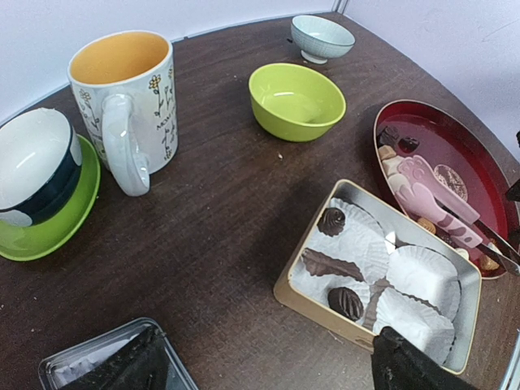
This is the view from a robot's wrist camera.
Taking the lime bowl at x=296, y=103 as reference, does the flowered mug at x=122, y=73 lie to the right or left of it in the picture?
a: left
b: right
a
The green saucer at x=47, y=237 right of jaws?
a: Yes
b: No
b
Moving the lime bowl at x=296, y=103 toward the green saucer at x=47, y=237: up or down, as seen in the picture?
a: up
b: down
b
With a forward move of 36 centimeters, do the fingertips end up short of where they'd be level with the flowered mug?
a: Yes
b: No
b
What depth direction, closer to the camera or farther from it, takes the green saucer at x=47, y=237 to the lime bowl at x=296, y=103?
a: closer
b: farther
b
